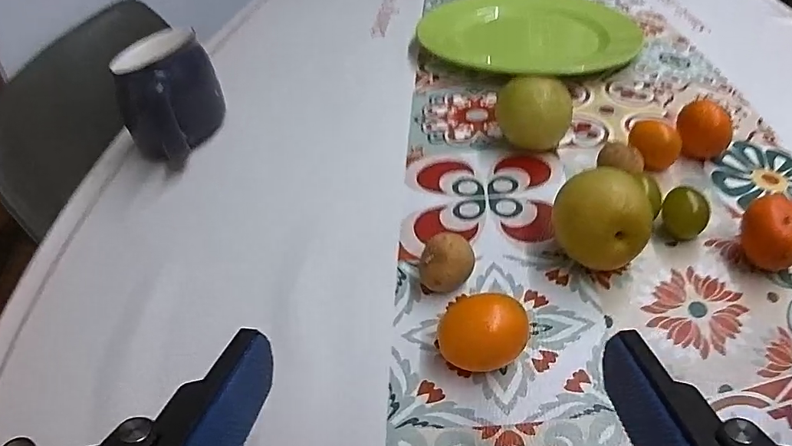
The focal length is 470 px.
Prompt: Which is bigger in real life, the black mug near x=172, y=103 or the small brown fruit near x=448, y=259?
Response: the black mug

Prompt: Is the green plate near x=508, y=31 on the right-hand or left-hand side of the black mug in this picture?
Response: right

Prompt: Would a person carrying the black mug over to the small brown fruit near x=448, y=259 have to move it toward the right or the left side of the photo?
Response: right

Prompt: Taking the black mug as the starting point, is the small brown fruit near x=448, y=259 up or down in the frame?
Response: down

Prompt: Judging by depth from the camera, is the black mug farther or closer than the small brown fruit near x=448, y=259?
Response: farther

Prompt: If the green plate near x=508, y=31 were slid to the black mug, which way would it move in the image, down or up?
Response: down

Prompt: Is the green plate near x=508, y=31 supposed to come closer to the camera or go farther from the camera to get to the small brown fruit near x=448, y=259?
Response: closer

